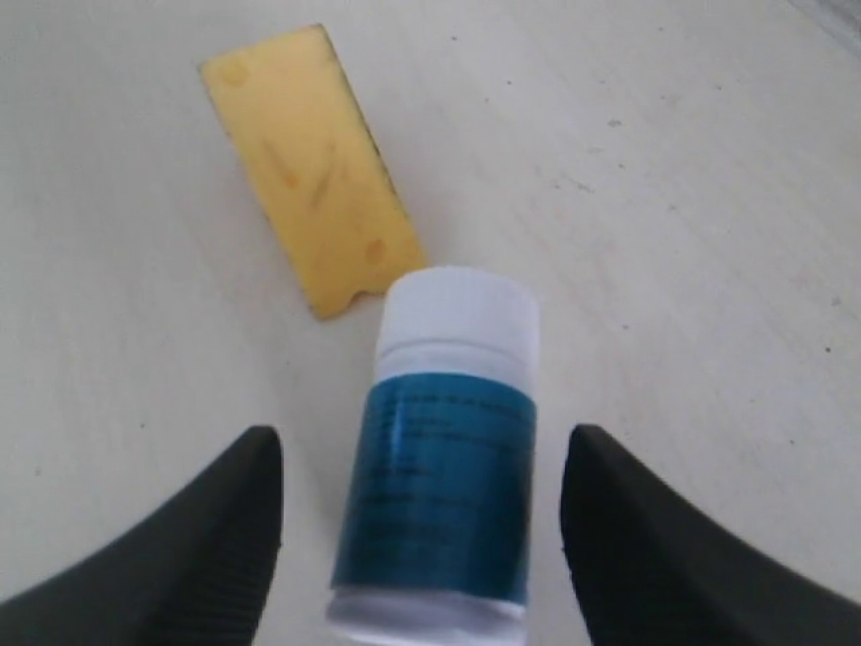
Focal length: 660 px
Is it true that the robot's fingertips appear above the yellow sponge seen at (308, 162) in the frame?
Nope.
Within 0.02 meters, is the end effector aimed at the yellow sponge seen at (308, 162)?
Nope
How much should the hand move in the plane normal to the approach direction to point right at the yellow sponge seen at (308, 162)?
The gripper should go 2.9 centimeters left and 4.4 centimeters up.
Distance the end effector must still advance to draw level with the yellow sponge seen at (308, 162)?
About 7.0 centimeters.
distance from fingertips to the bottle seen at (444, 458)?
It measures 1.3 centimeters.
